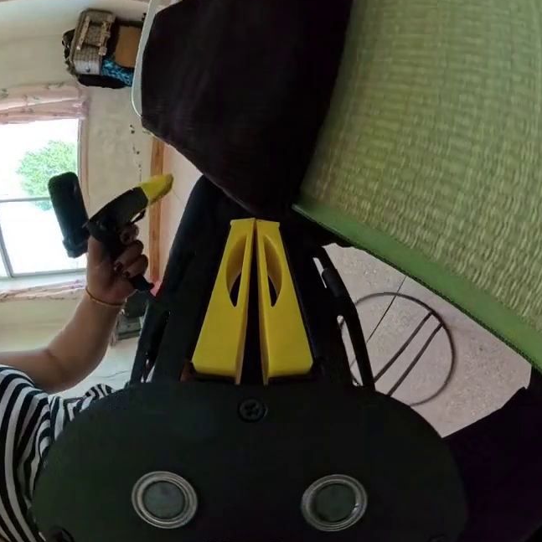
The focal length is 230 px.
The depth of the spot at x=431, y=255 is 16.3 cm.
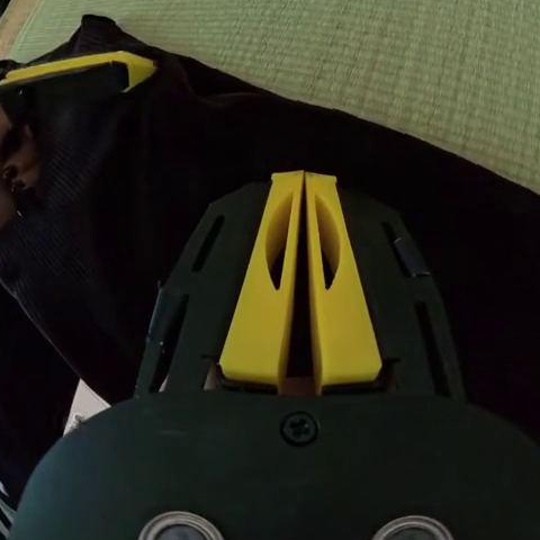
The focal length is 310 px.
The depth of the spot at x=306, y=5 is 23.4 cm.
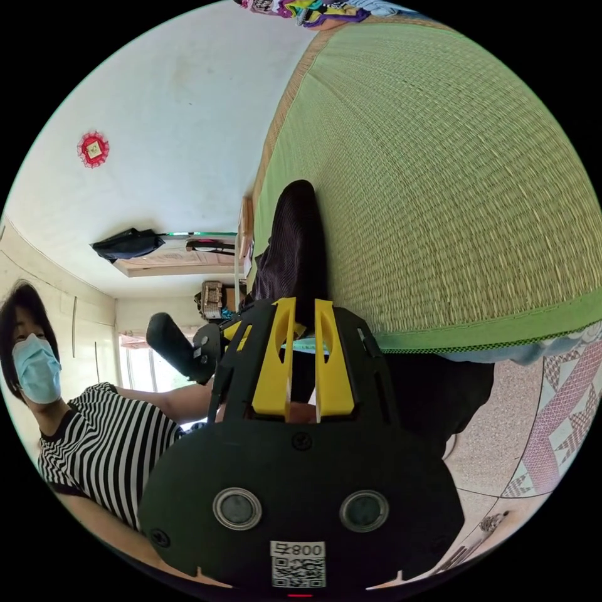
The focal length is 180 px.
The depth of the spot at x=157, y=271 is 229.1 cm.
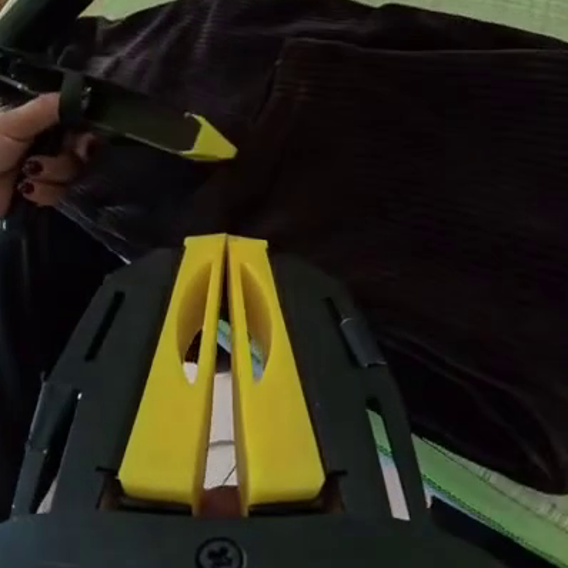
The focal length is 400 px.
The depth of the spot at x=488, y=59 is 24.3 cm.
